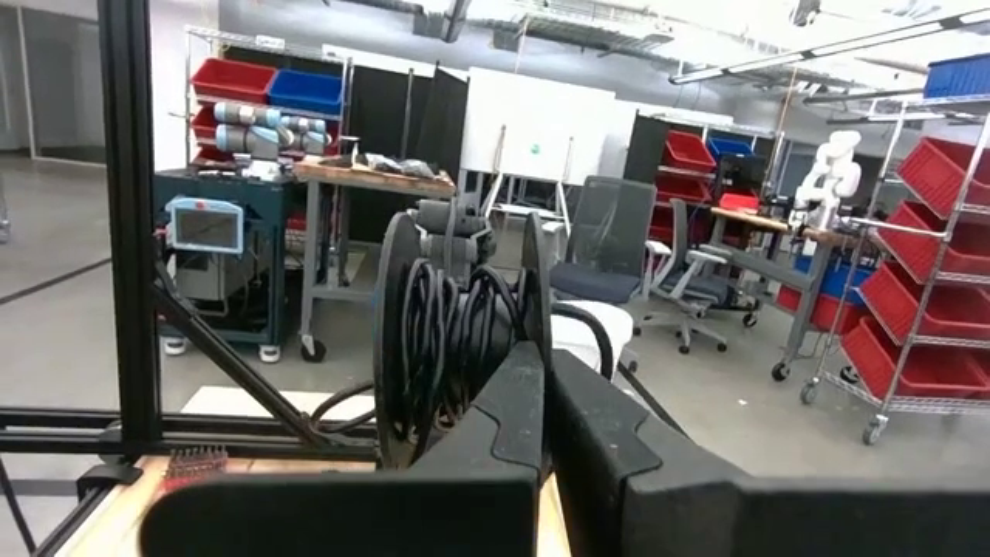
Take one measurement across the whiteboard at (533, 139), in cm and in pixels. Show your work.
Real size ≈ 90.3 cm
Edge pixels: (529, 176), (542, 80)
Apparent size = √((542 - 529)² + (176 - 80)²) = 97 px
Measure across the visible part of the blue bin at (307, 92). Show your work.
Real size ≈ 46.4 cm
Edge pixels: (271, 86), (340, 97)
Apparent size = √((340 - 271)² + (97 - 86)²) = 70 px
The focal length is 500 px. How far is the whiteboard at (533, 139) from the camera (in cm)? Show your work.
Distance = focal length · real size / apparent size = 500 · 90.3 / 97 = 465.5 cm
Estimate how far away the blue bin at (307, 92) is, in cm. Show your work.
Distance = focal length · real size / apparent size = 500 · 46.4 / 70 = 331.4 cm
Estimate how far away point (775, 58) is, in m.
4.759
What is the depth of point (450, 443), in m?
0.064
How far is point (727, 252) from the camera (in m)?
3.494
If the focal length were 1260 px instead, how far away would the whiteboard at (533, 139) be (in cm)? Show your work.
Distance = focal length · real size / apparent size = 1260 · 90.3 / 97 = 1173.0 cm
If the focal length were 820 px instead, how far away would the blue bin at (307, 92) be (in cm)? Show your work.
Distance = focal length · real size / apparent size = 820 · 46.4 / 70 = 543.5 cm
